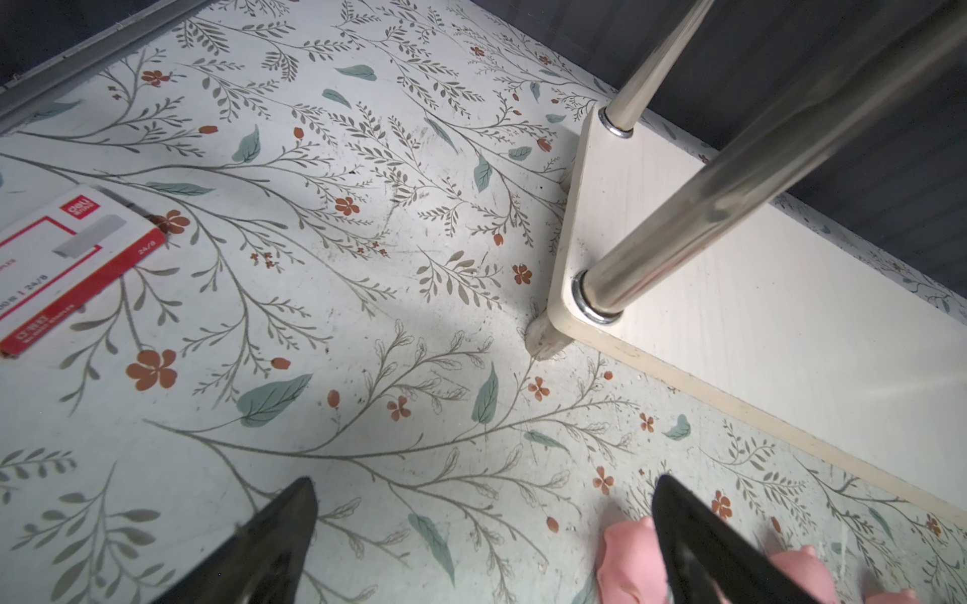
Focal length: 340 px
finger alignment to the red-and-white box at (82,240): Left: 18 centimetres, then up: 4 centimetres
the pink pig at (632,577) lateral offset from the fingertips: Right: 7 centimetres
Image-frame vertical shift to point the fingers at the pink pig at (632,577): Down
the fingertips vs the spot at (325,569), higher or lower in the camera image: Higher
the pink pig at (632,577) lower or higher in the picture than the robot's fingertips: Lower
